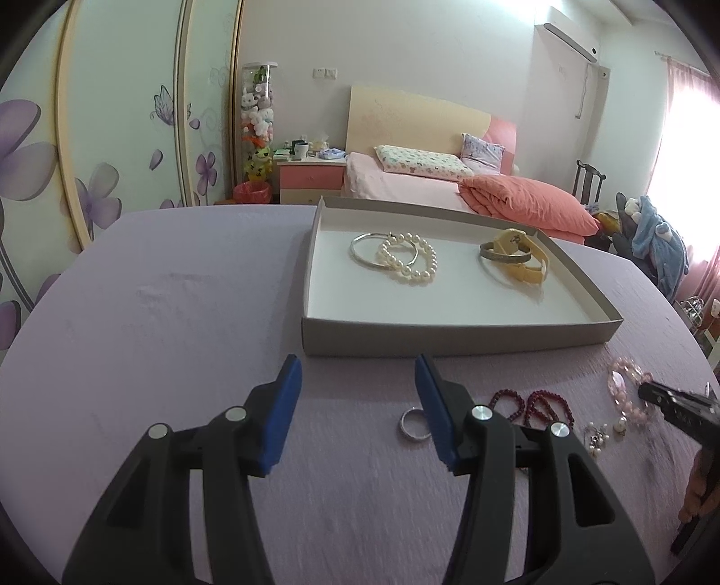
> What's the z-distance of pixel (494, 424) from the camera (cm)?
6.8 centimetres
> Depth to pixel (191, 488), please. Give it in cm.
9.6 centimetres
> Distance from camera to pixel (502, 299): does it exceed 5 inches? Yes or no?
Yes
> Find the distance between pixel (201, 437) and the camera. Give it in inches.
2.6 inches
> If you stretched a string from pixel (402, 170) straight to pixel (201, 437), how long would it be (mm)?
1793 millimetres
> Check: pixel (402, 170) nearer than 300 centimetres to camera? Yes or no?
Yes
